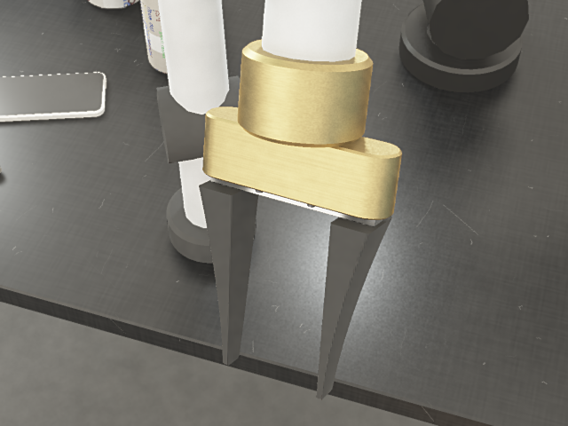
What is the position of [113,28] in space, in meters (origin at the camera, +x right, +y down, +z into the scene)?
(-0.210, -0.226, 1.162)

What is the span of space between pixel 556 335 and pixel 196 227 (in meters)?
0.351

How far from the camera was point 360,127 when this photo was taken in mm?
518

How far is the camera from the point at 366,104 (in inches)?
20.36

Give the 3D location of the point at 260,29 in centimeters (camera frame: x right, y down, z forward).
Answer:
(-2.9, -22.5, 116.2)

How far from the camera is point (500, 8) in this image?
100.9 cm

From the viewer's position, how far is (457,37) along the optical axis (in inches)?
40.82

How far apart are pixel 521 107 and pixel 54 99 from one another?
528 millimetres

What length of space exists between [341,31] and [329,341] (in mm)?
179

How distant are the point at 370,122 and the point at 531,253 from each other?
0.237 meters

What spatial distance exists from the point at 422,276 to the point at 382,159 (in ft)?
1.416

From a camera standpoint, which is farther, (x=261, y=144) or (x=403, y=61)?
(x=403, y=61)

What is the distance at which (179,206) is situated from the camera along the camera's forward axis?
92.9 cm

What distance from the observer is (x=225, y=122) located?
0.541m

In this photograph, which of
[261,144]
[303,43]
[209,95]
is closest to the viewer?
[303,43]

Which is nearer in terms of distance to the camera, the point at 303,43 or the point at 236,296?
the point at 303,43

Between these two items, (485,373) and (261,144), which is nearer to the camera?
(261,144)

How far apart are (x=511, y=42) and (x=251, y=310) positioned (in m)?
0.426

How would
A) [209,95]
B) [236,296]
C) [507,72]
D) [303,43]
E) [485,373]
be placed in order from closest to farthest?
[303,43] → [236,296] → [209,95] → [485,373] → [507,72]

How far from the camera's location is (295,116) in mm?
496

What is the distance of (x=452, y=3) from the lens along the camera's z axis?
100.2 centimetres

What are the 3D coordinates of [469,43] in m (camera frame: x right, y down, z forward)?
(0.205, -0.187, 1.044)

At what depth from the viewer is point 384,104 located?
3.528 ft
